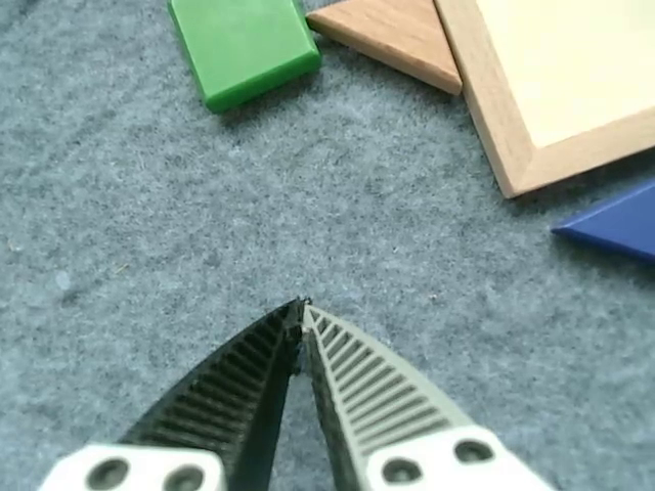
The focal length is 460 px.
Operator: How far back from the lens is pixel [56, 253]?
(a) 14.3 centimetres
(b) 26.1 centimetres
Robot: (a)
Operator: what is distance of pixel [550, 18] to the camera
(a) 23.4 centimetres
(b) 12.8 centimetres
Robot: (b)
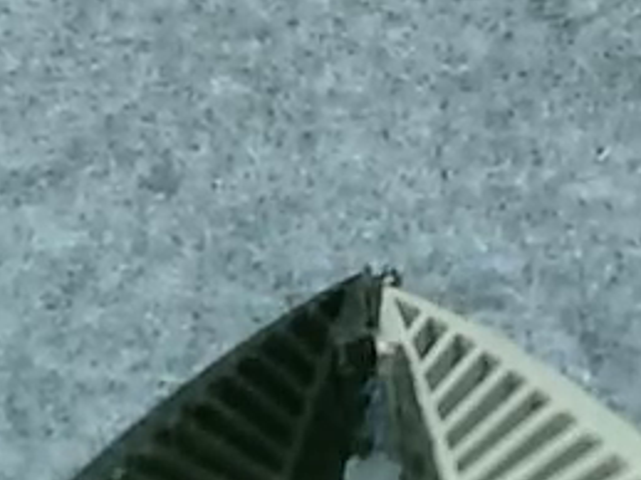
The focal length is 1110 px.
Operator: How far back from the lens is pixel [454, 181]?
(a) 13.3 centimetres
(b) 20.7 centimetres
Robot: (a)
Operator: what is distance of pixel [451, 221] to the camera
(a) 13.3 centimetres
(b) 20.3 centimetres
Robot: (a)
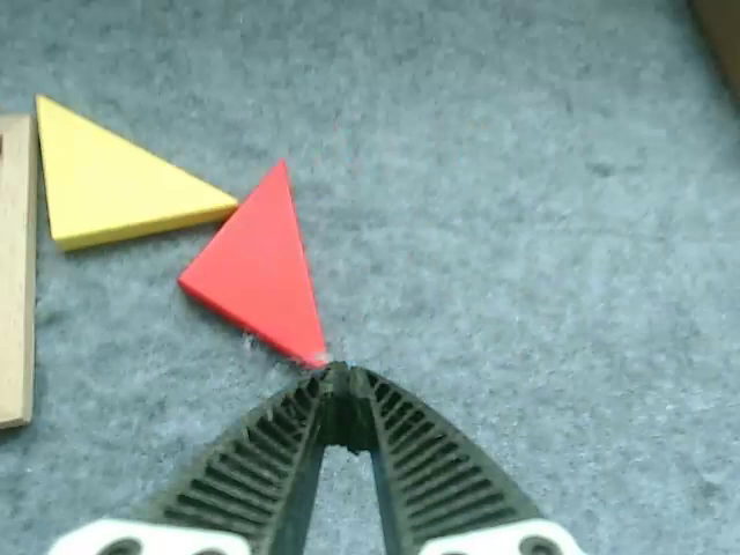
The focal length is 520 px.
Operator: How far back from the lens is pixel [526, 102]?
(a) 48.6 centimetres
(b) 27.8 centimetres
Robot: (b)
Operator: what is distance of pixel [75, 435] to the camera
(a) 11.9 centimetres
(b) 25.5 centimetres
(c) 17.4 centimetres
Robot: (c)
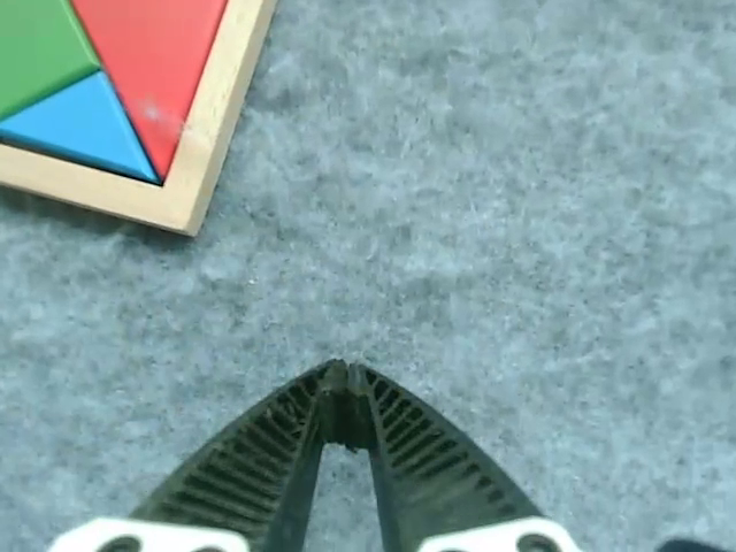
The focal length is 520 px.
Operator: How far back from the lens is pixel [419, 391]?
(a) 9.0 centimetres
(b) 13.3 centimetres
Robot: (b)
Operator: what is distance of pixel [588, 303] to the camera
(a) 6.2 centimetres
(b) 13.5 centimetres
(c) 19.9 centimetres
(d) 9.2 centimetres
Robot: (b)
